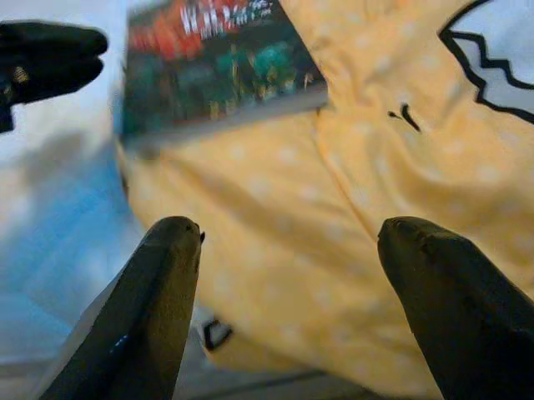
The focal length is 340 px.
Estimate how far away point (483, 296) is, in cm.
6.2
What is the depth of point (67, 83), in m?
0.20
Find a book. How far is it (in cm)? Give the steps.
Location: (218, 58)
Opposite edges: (124, 83), (300, 39)
Span in pixels = sqrt((300 - 124)^2 + (83 - 39)^2) = 181 px
Physical span: about 14.1 cm
Depth = focal length * physical span / span in pixels = 340 * 14.1 / 181 = 26.5 cm
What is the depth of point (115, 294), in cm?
6.5
